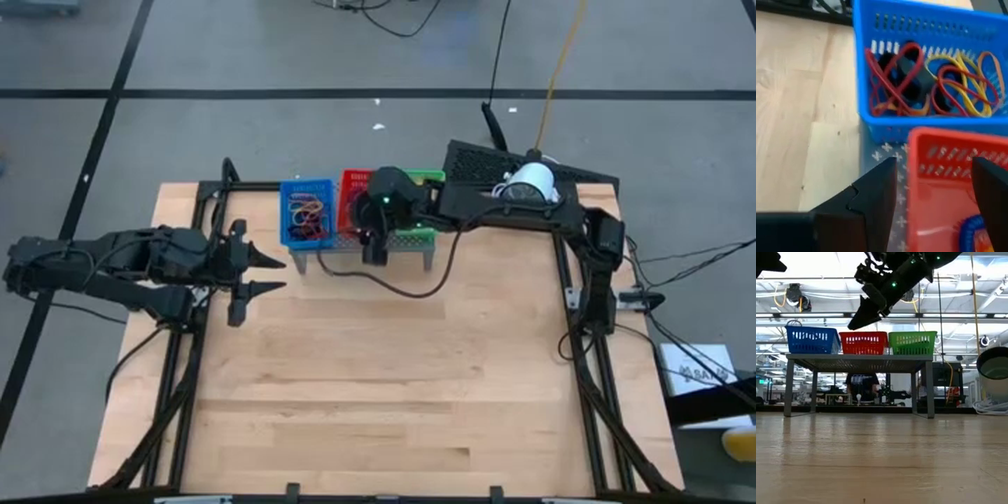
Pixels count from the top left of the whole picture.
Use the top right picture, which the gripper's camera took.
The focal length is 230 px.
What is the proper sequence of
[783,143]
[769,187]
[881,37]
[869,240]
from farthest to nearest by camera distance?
[783,143] > [769,187] > [881,37] > [869,240]

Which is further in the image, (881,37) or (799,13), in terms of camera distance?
(799,13)

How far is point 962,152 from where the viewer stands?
0.14m

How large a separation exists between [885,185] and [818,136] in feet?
0.86

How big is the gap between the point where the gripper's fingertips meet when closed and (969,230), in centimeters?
8.1

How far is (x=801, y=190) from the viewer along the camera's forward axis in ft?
0.95

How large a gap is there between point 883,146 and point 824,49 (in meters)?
0.28

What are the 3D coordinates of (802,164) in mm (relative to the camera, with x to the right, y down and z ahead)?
(-100, 49, 305)

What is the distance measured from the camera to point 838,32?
0.43 m

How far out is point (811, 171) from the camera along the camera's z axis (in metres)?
0.30

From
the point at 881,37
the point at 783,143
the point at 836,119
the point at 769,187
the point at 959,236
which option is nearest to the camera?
the point at 959,236

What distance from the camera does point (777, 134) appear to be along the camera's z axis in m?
0.32

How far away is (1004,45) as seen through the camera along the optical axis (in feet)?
0.68

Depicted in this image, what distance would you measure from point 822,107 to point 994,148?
0.876ft

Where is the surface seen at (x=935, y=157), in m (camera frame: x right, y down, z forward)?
(0.035, 0.020, 0.146)

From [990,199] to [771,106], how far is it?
12.85 inches

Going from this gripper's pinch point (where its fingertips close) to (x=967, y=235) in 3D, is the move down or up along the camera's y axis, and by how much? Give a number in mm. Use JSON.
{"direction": "down", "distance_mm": 58}

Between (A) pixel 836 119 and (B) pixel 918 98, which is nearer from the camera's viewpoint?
(B) pixel 918 98

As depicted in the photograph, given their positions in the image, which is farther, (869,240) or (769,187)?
(769,187)

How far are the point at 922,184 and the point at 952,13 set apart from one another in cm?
14.5

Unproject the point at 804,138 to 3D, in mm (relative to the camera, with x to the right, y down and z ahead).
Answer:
(-103, 17, 322)

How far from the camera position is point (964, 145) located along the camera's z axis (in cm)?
13.7

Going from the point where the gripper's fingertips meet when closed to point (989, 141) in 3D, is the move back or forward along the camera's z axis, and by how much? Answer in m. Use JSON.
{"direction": "forward", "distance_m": 0.026}

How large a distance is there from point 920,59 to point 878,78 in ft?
0.11

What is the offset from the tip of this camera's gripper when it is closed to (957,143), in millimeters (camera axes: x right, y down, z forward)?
(22, -8, 29)

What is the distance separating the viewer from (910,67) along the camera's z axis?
17.0 centimetres

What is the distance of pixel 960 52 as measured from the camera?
8.55 inches
